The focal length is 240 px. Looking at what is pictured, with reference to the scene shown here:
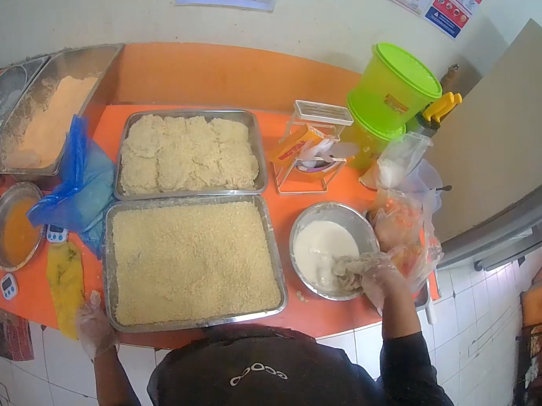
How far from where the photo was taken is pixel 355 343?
127.2cm

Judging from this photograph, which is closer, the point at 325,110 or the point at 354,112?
the point at 325,110

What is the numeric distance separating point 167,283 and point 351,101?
64.5cm

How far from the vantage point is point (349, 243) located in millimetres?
590

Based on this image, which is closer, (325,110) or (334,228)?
(325,110)

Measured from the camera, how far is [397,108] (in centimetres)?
50.6

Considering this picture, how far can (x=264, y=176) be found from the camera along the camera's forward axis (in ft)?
1.982

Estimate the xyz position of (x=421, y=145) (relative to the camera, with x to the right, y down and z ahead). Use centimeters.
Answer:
(42.2, -15.7, 57.2)

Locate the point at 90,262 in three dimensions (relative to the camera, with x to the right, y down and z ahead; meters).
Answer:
(-0.414, 0.140, 0.429)

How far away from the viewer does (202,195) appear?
1.754 ft

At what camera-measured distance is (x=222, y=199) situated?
55.0 cm

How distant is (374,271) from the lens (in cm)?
44.1

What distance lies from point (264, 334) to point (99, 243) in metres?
0.411

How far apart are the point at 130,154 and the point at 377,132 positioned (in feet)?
2.112

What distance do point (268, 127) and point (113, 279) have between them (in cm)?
67.5

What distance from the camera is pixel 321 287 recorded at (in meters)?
0.529

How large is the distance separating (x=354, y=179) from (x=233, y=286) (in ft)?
1.594

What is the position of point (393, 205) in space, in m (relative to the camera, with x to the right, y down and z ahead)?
(0.319, 0.008, 0.575)

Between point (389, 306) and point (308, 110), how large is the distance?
1.491 ft

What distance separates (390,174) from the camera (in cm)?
66.2
